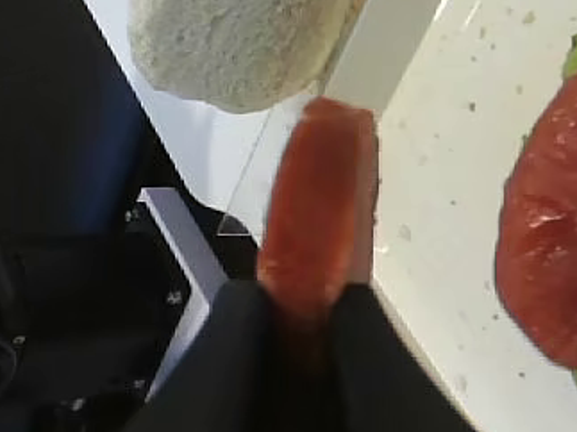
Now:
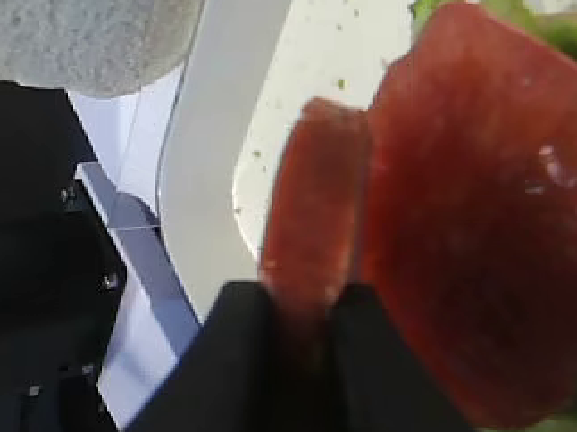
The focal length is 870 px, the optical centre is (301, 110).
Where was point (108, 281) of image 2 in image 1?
[172, 297]
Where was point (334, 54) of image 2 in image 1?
[467, 82]
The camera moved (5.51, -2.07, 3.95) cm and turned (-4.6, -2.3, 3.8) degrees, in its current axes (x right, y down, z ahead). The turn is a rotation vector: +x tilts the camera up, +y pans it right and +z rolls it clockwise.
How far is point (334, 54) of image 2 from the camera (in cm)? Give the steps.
Match in image 1: (467, 82)
Lens distortion: small
Corrected for the turn = (467, 82) rotated by (4.6, 2.3, -3.8) degrees = (500, -1)
Parallax in x = 500 - 334 = 166 px
Pixels from centre = 500 - 301 = 199 px
Depth = (focal length * move right - pixels from centre * move ahead) / parallax = (870 * 5.51 - 199 * 3.95) / 166 = (4793.7 - 786.05) / 166 = 4007.65 / 166 = 24.1 cm
